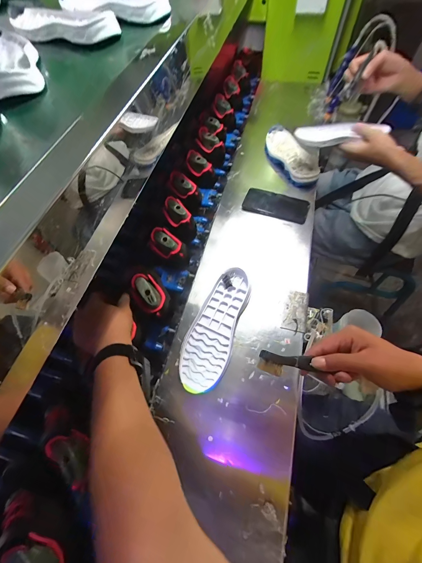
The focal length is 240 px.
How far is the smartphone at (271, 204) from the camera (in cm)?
61.0
